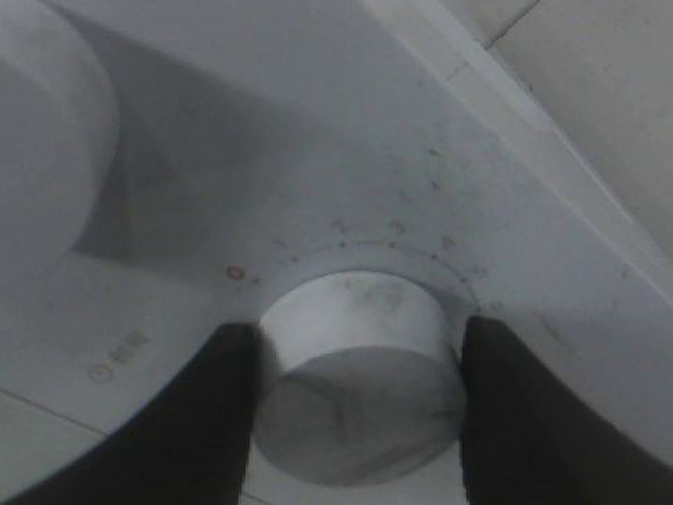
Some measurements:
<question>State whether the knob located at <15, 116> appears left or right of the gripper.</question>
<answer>Left.</answer>
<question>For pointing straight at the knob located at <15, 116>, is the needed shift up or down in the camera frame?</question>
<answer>Up.</answer>
